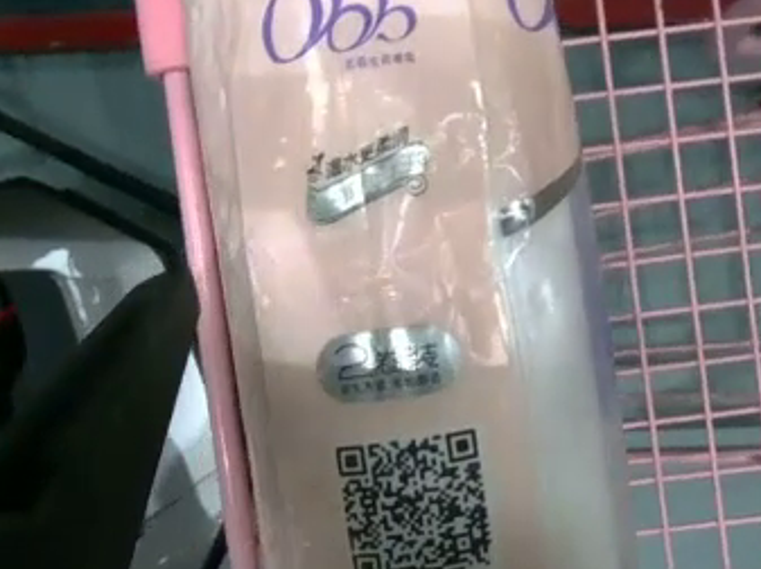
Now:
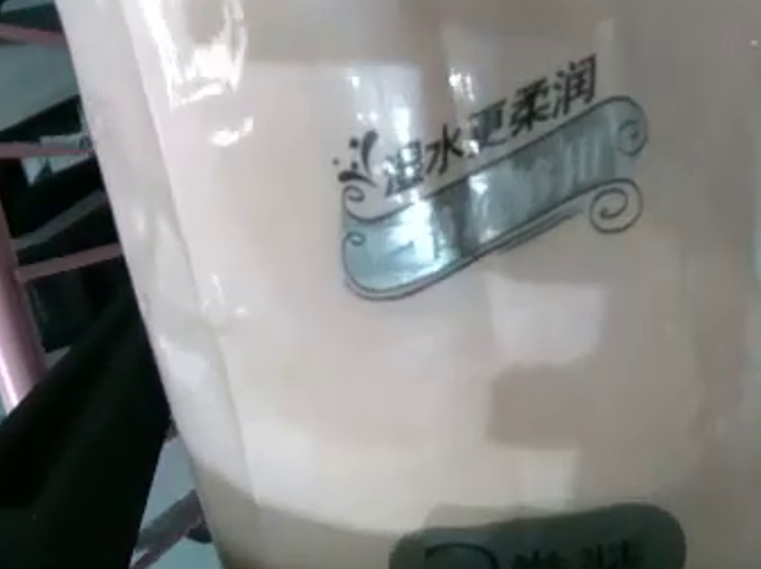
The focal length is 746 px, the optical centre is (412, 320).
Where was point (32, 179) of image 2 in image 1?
out of view
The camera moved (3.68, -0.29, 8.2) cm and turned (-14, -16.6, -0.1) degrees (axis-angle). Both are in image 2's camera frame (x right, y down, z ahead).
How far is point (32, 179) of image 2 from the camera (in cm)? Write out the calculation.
Same point in image 1: out of view, so can't triangulate
Estimated depth ≈ 73.2 cm
